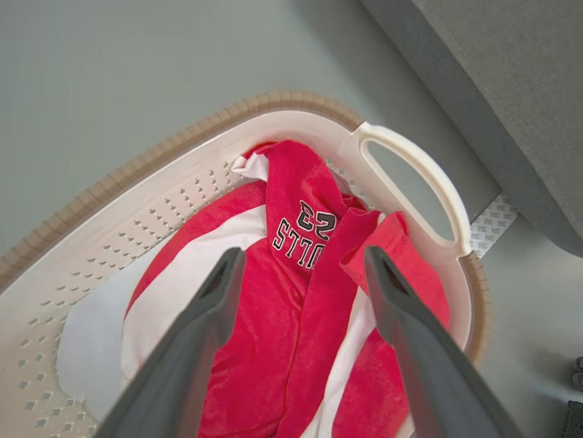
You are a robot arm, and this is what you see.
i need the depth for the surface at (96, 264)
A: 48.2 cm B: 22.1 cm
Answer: B
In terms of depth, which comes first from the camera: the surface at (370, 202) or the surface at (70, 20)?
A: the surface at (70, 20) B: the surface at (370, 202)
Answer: B
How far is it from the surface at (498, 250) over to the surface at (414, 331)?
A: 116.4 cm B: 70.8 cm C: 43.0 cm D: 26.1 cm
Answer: C
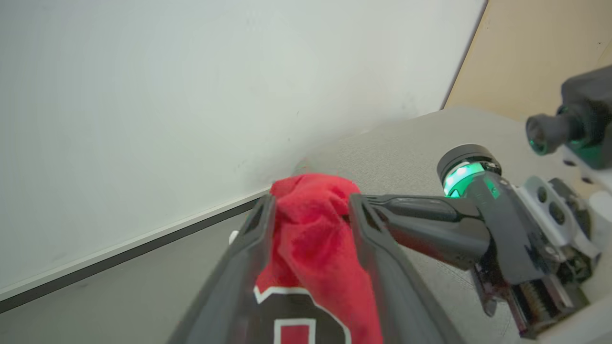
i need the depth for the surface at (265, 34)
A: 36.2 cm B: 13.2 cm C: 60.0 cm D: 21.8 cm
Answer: C
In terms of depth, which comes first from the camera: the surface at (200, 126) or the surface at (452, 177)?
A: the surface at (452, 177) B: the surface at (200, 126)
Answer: A
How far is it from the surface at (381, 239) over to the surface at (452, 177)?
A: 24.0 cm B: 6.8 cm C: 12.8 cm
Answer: C
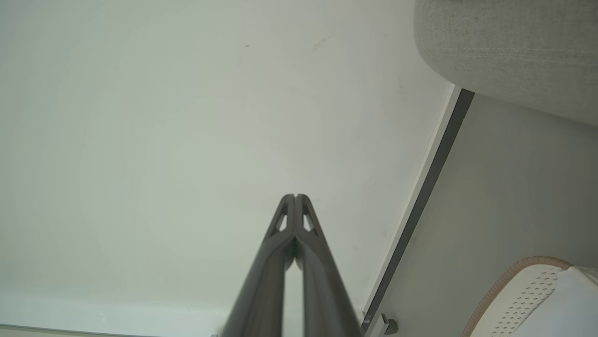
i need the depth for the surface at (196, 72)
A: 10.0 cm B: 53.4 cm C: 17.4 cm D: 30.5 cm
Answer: B
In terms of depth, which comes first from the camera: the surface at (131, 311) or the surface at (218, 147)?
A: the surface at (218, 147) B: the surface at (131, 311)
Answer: A
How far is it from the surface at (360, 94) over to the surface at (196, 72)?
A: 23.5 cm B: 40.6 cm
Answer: B
